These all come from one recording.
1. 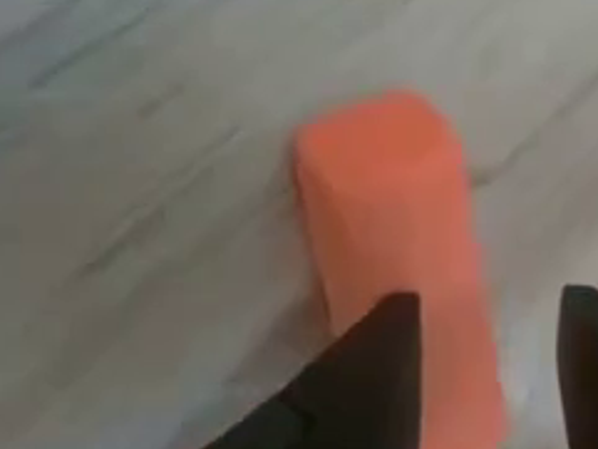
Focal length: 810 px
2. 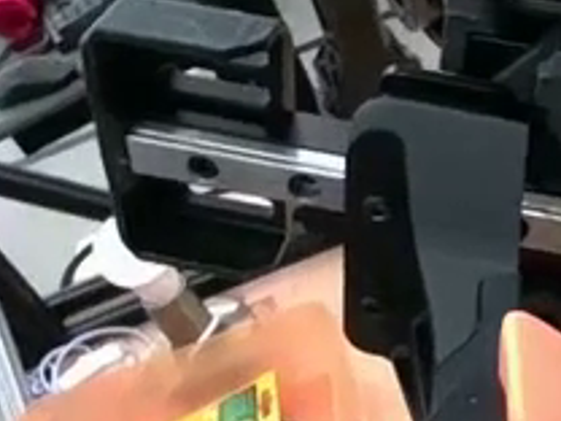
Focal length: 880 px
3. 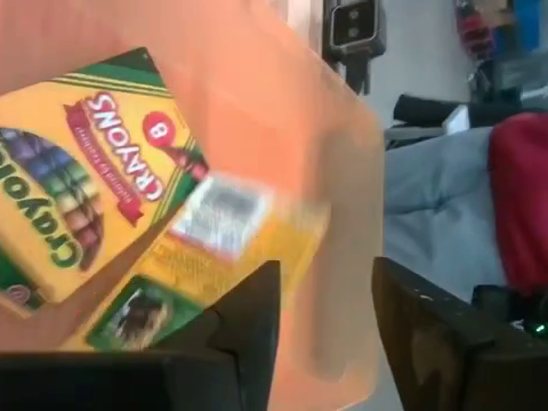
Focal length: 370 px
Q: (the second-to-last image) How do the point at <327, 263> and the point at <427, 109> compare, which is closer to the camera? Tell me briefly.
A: The point at <427, 109>, by the look of it.
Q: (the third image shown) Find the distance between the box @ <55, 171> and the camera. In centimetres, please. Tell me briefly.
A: Looks like 14.7 cm.
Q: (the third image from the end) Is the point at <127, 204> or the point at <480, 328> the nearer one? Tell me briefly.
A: the point at <127, 204>
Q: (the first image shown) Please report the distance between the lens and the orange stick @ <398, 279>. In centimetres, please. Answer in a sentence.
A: It's about 11.1 cm away.
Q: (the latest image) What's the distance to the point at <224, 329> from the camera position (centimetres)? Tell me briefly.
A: Around 6.5 cm.
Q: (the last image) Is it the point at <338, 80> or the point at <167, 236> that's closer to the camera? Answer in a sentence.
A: It looks like the point at <167, 236> is nearer.
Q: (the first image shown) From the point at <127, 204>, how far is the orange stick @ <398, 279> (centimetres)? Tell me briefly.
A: Straight line: 3.7 cm.
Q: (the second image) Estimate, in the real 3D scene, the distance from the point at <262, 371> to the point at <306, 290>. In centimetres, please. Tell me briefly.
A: approx 10.8 cm
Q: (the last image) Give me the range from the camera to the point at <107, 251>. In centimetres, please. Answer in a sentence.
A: I'd estimate 16.2 cm.
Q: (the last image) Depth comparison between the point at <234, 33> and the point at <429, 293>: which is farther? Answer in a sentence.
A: The farther one is the point at <234, 33>.
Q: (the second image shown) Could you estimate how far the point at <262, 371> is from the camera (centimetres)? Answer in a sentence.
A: It's about 68.1 cm away.
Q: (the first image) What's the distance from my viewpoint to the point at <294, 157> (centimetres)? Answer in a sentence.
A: I'd say 10.9 cm.
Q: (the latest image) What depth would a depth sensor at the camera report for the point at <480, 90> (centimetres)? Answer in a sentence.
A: It's 510.3 cm away.
